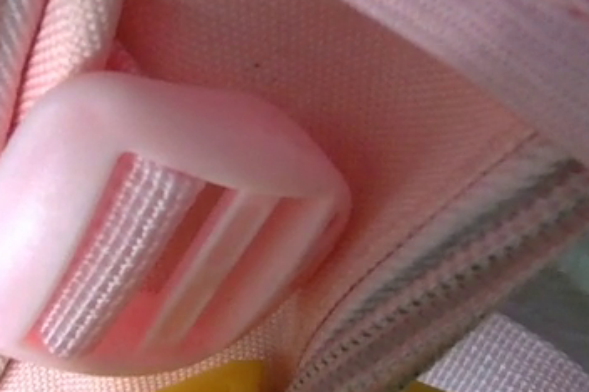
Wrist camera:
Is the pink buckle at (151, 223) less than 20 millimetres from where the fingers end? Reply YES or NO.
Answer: NO
